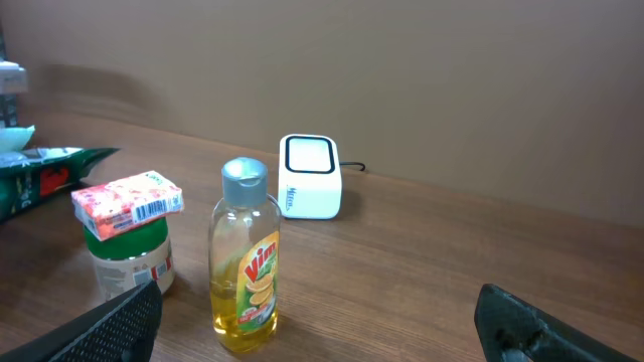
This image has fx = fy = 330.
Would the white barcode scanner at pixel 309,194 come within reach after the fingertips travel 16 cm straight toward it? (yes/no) No.
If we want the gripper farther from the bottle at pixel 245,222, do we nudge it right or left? Right.
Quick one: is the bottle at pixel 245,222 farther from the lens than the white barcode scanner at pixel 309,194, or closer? Closer.
